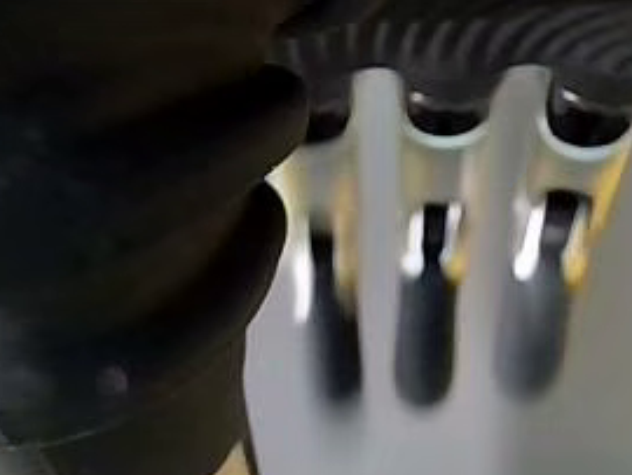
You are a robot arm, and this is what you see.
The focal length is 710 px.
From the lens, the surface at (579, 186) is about 14 cm away.
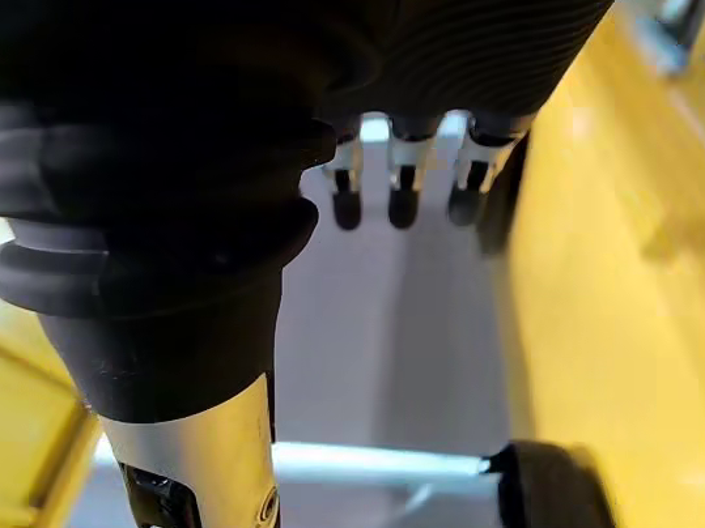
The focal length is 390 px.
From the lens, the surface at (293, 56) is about 6 cm away.
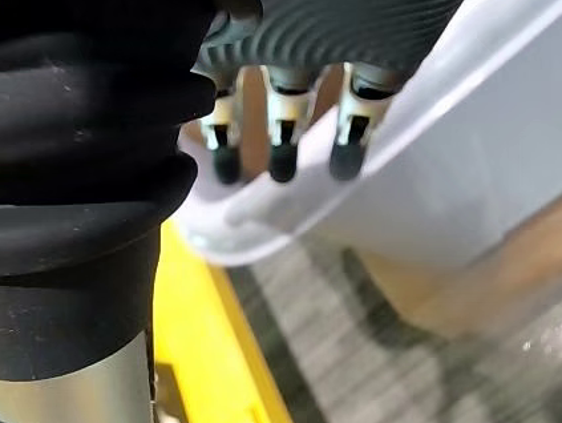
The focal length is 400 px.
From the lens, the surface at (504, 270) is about 54 cm away.
